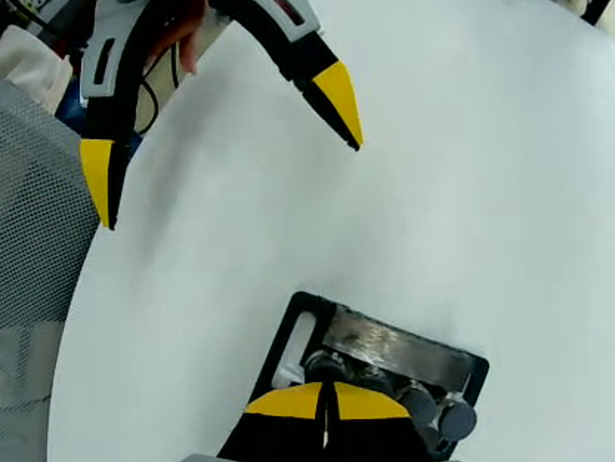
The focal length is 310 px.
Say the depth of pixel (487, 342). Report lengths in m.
Approximately 0.177 meters.
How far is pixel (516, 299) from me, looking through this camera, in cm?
Pixel (516, 299) sits about 18.2 centimeters away.
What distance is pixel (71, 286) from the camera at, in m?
That's 0.256 meters.
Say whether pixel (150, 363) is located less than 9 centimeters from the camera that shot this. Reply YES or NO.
NO.
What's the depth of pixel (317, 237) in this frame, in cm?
Estimated at 21.0 centimeters.
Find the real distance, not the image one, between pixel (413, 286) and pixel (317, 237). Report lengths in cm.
Somewhere around 7.2 centimeters.
